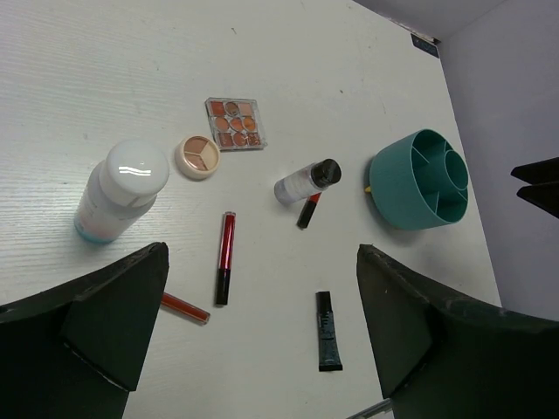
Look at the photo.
<question>From the camera's view, which way would the black cap at (325,172) have to be slid to move it away from the gripper, left or right?</question>
<answer>right</answer>
<question>After a quarter turn clockwise, is the black cap at (325,172) below or above the red-and-black tube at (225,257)?</question>
<answer>below</answer>
<question>Which side of the gripper, from the camera's view, would an incorrect description put the red-and-black tube on, right or left?</question>
<answer>right</answer>
<question>If the photo is cropped starting at the lower edge, would the black cap at (325,172) be removed before the red-and-black tube?</question>
<answer>no</answer>
